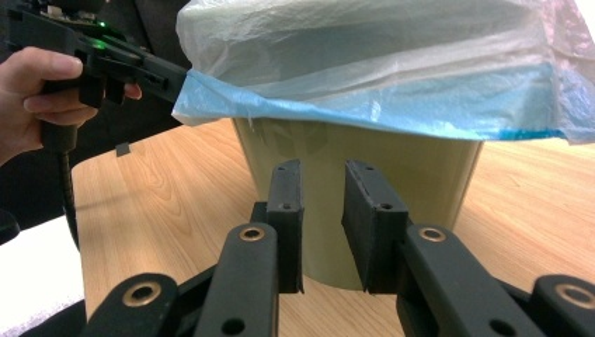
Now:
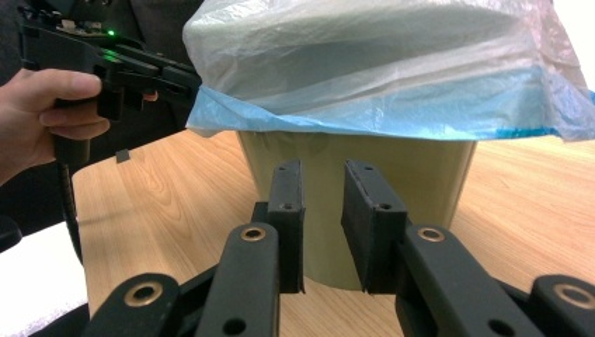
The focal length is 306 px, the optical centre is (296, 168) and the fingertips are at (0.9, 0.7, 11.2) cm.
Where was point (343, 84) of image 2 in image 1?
[339, 75]
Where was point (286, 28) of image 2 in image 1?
[281, 12]
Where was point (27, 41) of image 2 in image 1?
[10, 23]
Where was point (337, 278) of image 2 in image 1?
[338, 278]
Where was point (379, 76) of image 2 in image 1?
[378, 68]
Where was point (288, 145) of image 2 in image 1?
[285, 139]
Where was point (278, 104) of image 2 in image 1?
[271, 93]
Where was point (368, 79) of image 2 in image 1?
[366, 70]
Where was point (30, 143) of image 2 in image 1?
[20, 128]
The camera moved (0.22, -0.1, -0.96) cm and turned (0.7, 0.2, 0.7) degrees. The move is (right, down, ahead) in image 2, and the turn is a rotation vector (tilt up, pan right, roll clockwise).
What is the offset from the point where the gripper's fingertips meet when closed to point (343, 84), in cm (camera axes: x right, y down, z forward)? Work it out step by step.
In image 1: (339, 75)
Lens distortion: small
With the camera's turn undone = (339, 75) rotated by (-0.7, -0.2, -0.7) degrees = (337, 79)
Disparity in x = 337 − 343 = -6 px, too small to triangulate
Estimated depth ≈ 15.0 cm
Right of the camera = (x − centre x) × depth ÷ focal length = (343 − 296) × 15.0 ÷ 306 = 2.3 cm
Down from the camera = (y − centre y) × depth ÷ focal length = (84 − 168) × 15.0 ÷ 306 = -4.1 cm
Offset = (right, down, depth) − fingertips = (2.3, -4.1, 15.0) − (0.9, 0.7, 11.2) = (1.4, -4.8, 3.8) cm
Would the fingertips close on that exact spot? no
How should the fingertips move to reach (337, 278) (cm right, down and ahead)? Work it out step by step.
In image 1: (338, 278)
Lens distortion: small
With the camera's turn undone = (338, 278) rotated by (-0.7, -0.2, -0.7) degrees = (338, 282)
Disparity in y = 282 − 278 = 4 px, too small to triangulate
Estimated depth ≈ 23.3 cm
Right of the camera = (x − centre x) × depth ÷ focal length = (337 − 296) × 23.3 ÷ 306 = 3.1 cm
Down from the camera = (y − centre y) × depth ÷ focal length = (278 − 168) × 23.3 ÷ 306 = 8.4 cm
Offset = (right, down, depth) − fingertips = (3.1, 8.4, 23.3) − (0.9, 0.7, 11.2) = (2.2, 7.7, 12.1) cm
Would the fingertips close on that exact spot? no
